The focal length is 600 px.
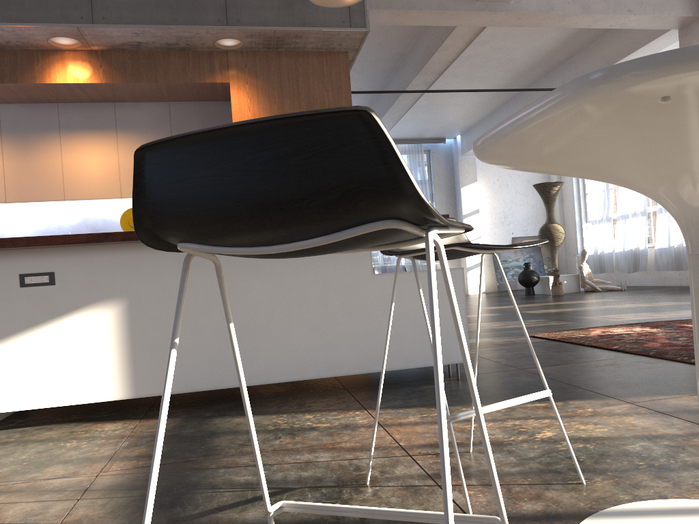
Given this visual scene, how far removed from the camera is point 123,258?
312 centimetres

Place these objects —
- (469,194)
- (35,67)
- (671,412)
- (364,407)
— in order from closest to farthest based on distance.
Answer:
(671,412), (364,407), (35,67), (469,194)

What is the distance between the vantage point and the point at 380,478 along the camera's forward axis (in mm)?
1934

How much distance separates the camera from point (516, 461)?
2.01 m

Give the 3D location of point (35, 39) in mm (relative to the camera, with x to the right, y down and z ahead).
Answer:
(-2694, -1869, 4785)

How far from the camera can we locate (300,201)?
658 mm

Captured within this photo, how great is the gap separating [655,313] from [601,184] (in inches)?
315

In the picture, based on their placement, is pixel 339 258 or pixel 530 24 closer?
pixel 339 258

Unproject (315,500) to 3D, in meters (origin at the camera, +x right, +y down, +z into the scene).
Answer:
(-0.18, 0.67, 1.78)

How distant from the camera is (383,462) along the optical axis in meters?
2.09

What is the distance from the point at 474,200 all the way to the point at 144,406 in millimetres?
12693

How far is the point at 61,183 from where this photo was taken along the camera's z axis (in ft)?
18.1

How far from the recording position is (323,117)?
0.63m

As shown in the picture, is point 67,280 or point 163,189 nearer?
point 163,189

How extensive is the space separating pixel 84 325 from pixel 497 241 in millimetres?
13564

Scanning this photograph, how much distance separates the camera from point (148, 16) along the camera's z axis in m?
4.71

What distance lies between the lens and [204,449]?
2432 millimetres

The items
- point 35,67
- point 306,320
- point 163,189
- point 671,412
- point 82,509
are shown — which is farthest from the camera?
point 35,67

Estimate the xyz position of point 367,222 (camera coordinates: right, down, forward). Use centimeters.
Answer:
(-1, -6, 67)

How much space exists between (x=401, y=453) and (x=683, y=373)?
1904 mm

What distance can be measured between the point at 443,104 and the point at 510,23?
5.38m

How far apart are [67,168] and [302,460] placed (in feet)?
14.8

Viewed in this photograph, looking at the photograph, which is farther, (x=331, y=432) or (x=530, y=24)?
(x=530, y=24)
